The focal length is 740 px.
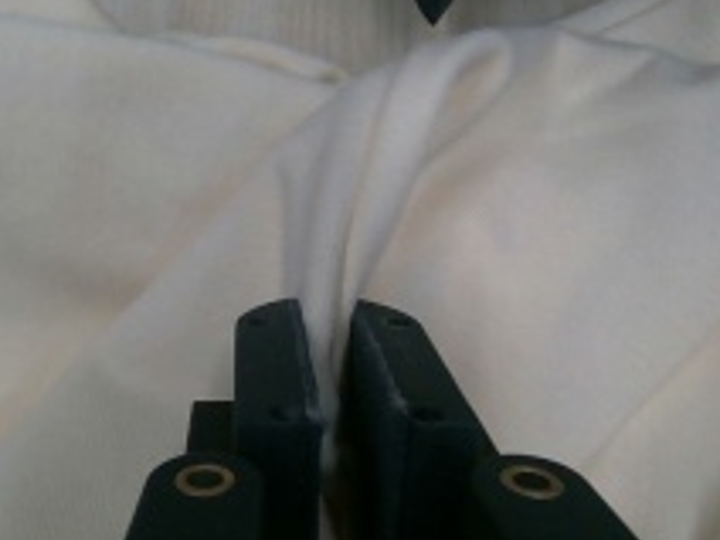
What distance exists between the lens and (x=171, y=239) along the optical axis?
0.13 m

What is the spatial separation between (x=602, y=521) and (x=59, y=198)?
0.10 m

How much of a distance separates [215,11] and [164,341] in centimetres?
7.7

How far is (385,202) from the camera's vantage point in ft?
0.36

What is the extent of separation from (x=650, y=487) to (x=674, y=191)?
43 mm

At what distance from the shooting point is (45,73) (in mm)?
129

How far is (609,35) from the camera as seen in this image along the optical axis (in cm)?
15.4

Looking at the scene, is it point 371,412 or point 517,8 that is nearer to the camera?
point 371,412

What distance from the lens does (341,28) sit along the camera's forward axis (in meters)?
0.15

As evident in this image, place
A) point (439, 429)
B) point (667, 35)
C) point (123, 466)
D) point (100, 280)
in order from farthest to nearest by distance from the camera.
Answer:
point (667, 35), point (100, 280), point (123, 466), point (439, 429)

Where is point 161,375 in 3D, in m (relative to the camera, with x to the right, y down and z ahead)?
(-0.031, 0.016, 0.109)

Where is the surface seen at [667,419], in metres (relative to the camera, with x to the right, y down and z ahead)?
(0.044, 0.022, 0.113)

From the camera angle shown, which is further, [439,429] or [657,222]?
[657,222]

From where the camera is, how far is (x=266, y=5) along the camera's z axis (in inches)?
6.05

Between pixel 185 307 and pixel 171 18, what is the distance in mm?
71

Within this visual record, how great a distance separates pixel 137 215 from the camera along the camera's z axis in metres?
0.13

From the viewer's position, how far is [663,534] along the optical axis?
0.11 metres

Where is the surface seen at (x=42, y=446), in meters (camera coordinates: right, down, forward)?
(-0.048, 0.027, 0.105)

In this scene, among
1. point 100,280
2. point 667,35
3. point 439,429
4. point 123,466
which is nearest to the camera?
point 439,429

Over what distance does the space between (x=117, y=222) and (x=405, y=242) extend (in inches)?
2.09

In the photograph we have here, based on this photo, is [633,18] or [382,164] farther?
[633,18]

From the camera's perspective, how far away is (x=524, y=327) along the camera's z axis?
0.11 metres

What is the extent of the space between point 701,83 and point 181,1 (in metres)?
0.10
